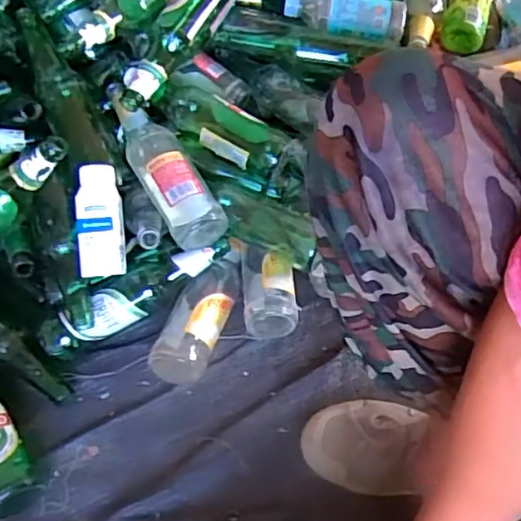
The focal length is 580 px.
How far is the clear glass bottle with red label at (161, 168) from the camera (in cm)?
76.2
